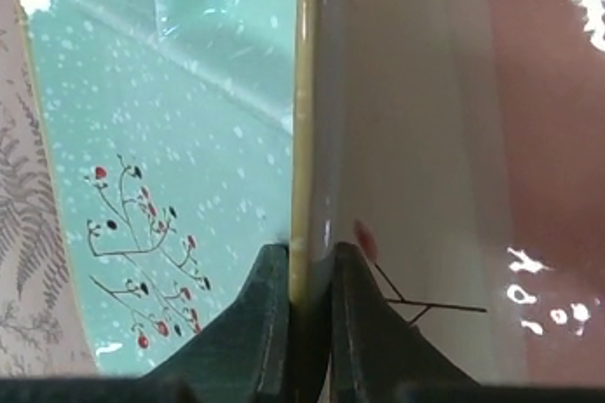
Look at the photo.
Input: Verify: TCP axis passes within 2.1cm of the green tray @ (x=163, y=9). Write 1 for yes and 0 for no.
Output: 0
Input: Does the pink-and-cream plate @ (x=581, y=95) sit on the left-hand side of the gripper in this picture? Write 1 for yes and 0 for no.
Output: 0
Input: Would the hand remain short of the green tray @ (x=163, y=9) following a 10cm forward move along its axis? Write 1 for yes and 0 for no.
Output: 0
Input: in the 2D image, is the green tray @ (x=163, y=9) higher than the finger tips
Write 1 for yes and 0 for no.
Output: 1.
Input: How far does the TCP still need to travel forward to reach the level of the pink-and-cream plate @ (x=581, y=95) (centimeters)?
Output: 4.0cm.
